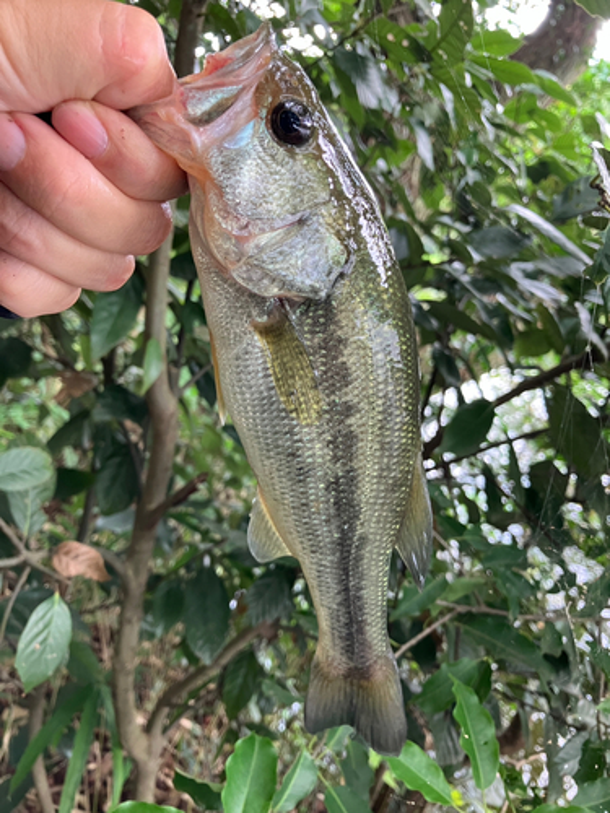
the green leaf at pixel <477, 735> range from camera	38.0 centimeters
